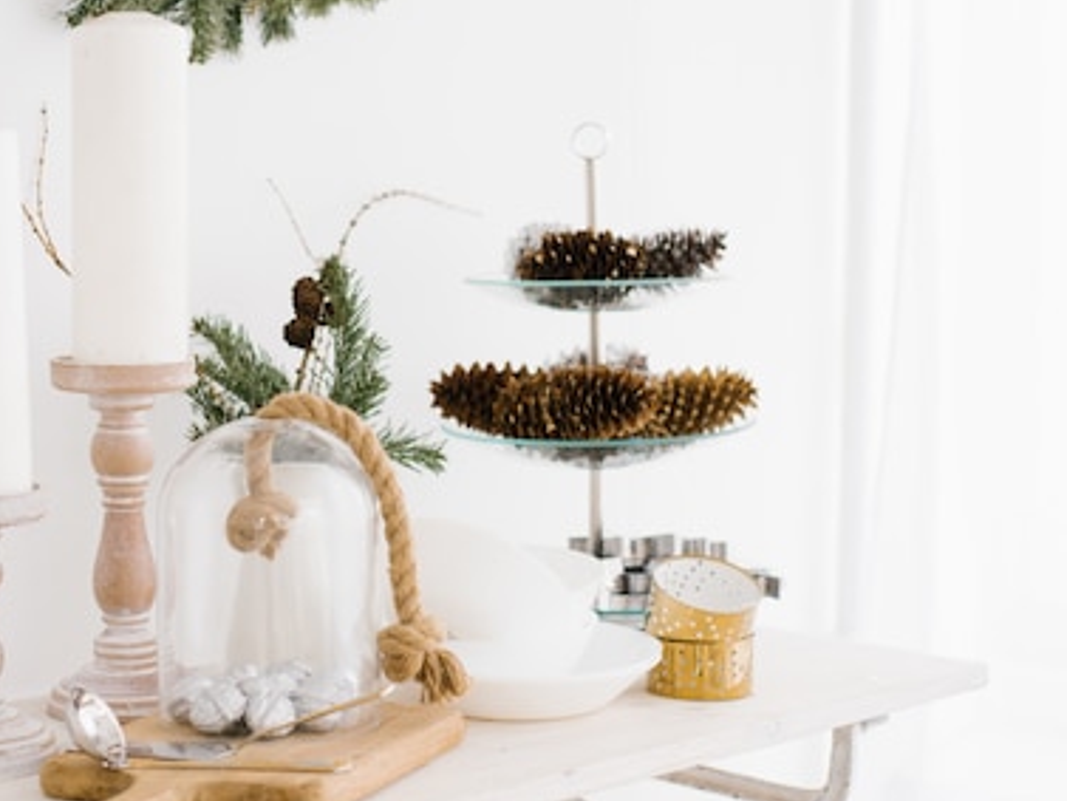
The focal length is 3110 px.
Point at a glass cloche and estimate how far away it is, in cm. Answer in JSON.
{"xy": [270, 581], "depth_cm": 184.1}
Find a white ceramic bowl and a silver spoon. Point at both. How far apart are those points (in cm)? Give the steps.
White ceramic bowl: at (556, 686), depth ≈ 188.1 cm
Silver spoon: at (208, 751), depth ≈ 172.0 cm
Gap in the image plane ≈ 20.4 cm
Depth gap = 188.1 − 172.0 = 16.1 cm
Straight-line distance = √(gap in the image plane² + depth gap²) = √(20.4² + 16.1²) = 26.0 cm
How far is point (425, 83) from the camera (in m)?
2.38
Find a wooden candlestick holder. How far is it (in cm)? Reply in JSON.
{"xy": [120, 530], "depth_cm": 190.4}
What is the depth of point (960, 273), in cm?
251.0
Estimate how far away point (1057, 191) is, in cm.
245.0
